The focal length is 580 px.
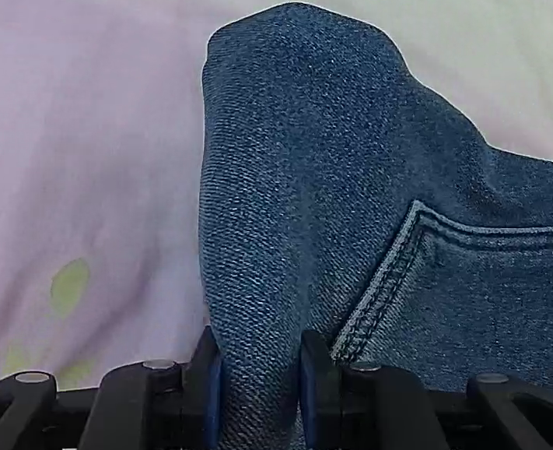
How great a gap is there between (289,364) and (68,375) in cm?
9.4

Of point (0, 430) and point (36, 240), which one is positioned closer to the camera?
point (0, 430)

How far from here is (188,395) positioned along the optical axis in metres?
0.103

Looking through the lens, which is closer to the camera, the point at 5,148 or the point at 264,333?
the point at 264,333

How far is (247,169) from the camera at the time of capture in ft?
0.490

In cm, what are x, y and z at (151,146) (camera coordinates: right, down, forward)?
(-5.3, -3.3, 24.1)

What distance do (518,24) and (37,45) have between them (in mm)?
358

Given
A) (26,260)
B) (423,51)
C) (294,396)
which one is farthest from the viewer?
(423,51)

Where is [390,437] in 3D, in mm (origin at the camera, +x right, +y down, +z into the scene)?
(17, 31, 80)

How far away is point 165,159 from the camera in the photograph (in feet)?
0.785

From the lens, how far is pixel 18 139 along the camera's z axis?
217 millimetres

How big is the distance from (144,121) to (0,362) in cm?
12.0

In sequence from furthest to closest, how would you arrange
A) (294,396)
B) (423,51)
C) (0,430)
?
(423,51) > (294,396) > (0,430)

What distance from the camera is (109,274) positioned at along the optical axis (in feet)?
0.686

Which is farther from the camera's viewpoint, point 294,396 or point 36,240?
point 36,240

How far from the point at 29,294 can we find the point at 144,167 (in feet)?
0.240

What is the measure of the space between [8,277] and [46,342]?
0.028 m

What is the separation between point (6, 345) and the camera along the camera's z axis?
181 mm

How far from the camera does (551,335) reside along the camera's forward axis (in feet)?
0.653

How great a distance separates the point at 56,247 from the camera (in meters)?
0.206

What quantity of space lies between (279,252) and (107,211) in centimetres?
10.7

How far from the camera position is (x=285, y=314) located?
5.33 inches

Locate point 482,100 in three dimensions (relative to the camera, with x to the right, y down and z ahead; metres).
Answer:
(0.136, -0.081, 0.358)
